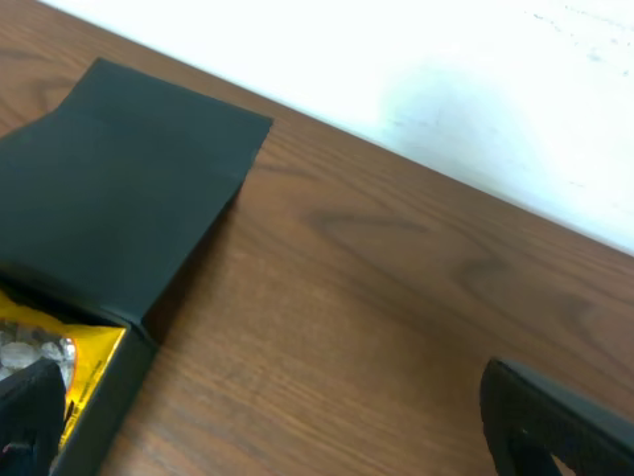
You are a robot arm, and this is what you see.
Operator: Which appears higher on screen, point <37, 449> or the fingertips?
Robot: In the shot, the fingertips appear higher than point <37, 449>.
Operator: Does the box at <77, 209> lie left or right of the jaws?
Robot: Confirmed: left.
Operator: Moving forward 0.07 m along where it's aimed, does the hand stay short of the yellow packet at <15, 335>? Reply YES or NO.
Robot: YES
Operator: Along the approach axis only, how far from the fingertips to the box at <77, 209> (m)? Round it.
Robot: About 0.23 m.
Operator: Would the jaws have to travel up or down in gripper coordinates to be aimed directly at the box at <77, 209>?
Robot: Move the gripper down.
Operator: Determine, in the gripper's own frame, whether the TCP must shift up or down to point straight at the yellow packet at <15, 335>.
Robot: The gripper should go down.
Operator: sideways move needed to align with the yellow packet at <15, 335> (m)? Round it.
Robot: 0.16 m left or so.
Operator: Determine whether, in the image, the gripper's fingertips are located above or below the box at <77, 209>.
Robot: The gripper's fingertips appear below the box at <77, 209> in the image.
